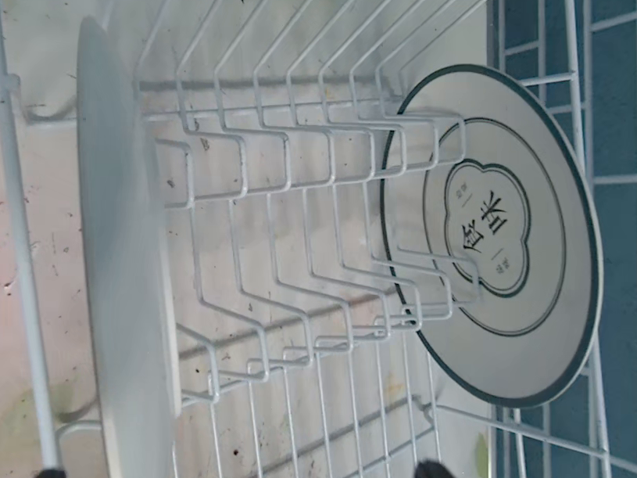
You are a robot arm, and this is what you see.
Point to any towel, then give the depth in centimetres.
no towel in this image
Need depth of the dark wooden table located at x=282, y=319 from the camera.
not in frame
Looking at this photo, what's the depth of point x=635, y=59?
48.1 cm
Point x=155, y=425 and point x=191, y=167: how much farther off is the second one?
15.8 cm
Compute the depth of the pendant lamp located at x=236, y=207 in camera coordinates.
pendant lamp not visible
